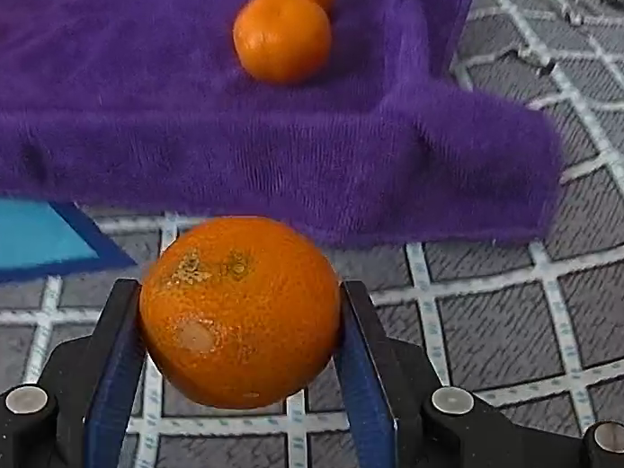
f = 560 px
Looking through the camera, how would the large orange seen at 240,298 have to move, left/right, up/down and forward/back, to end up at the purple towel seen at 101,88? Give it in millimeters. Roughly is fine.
left by 68 mm, then up by 58 mm, then forward by 166 mm

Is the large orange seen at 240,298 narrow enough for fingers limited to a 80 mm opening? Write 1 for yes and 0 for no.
1

